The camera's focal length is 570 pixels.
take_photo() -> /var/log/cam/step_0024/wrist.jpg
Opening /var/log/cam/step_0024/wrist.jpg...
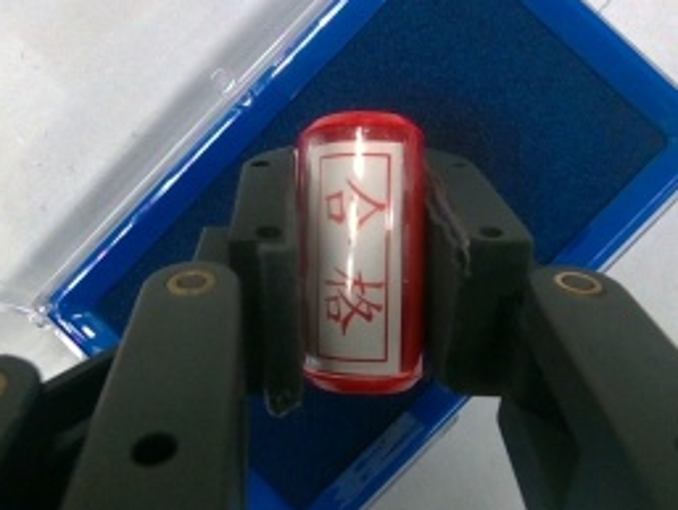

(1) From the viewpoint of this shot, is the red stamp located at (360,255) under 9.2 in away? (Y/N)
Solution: Y.
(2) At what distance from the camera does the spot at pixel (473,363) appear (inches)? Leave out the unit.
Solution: 3.6
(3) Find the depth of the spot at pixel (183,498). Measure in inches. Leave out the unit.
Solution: 1.9
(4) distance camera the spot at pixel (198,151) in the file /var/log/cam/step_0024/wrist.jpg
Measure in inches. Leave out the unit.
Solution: 4.9
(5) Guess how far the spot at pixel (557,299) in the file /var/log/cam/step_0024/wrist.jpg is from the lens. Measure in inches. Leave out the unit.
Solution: 3.1
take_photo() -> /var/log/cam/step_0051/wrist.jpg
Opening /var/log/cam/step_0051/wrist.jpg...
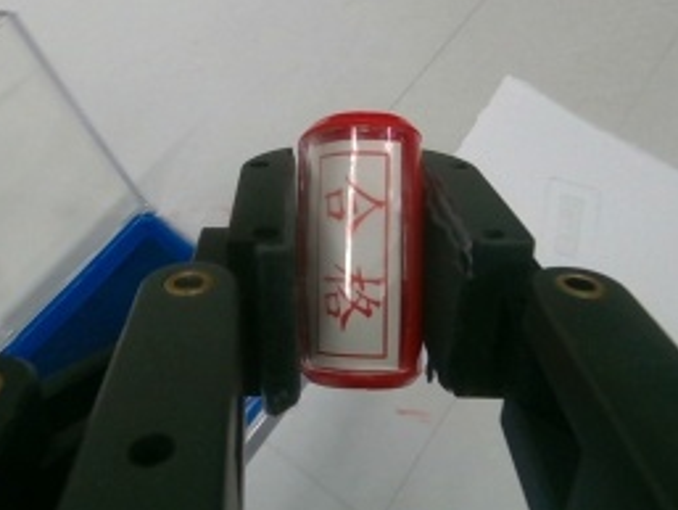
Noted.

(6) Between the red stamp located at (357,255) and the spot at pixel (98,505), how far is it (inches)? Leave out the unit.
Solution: 2.4
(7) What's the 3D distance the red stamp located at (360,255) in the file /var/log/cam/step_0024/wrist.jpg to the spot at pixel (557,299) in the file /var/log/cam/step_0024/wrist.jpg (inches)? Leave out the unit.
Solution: 1.3
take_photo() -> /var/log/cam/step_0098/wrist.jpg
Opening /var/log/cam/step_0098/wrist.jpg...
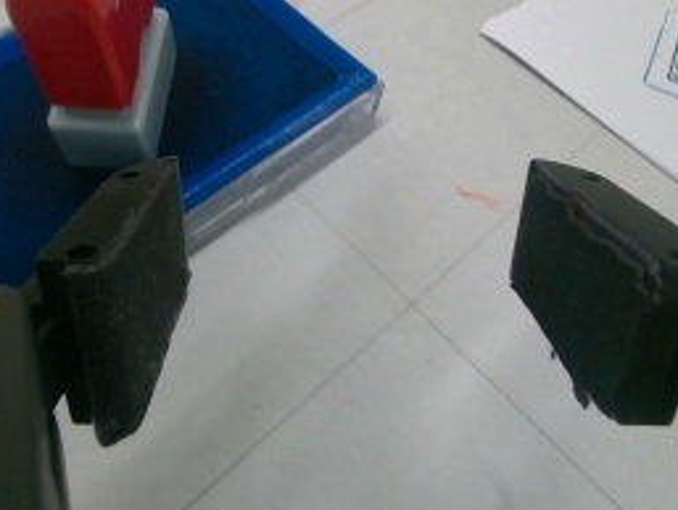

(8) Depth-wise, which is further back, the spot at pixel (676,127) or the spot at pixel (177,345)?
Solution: spot at pixel (676,127)
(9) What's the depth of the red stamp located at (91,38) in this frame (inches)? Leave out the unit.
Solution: 4.7
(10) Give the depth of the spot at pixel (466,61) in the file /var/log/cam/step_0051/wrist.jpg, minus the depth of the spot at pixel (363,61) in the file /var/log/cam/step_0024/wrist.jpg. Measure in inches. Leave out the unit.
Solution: 6.0
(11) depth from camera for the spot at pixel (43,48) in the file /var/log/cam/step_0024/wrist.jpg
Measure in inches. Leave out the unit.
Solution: 5.6
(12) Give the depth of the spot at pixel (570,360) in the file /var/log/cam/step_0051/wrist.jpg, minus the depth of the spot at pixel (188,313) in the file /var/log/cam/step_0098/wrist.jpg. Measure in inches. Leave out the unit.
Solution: -3.2
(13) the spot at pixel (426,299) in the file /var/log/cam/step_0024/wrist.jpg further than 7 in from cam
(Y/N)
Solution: N.
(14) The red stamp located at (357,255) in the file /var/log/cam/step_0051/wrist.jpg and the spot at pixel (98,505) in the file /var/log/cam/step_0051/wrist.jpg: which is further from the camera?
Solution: red stamp located at (357,255) in the file /var/log/cam/step_0051/wrist.jpg
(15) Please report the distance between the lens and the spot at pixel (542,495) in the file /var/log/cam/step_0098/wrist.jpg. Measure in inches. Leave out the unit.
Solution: 5.4
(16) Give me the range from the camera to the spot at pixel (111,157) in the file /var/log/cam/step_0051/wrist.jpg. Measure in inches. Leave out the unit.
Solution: 9.5
